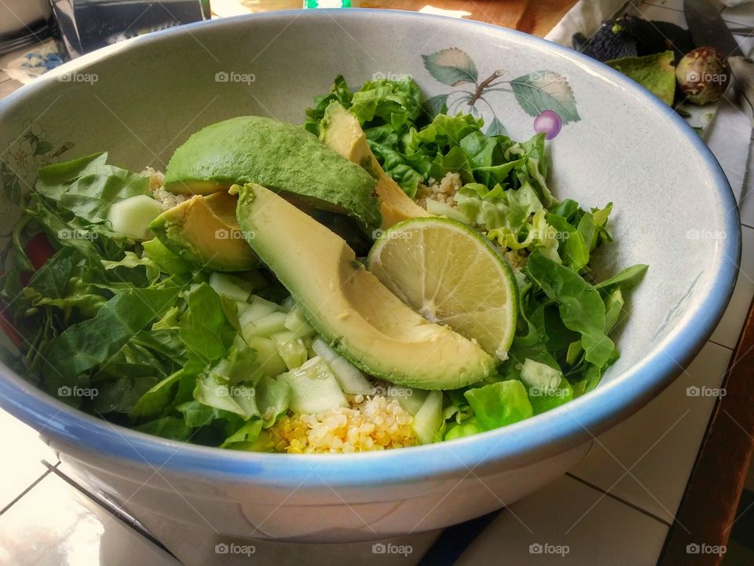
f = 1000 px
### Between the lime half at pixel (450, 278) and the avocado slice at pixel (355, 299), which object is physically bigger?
the avocado slice

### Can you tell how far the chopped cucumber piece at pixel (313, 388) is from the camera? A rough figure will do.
0.29 metres

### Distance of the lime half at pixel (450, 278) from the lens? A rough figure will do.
0.31 metres

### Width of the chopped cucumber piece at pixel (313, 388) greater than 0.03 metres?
no

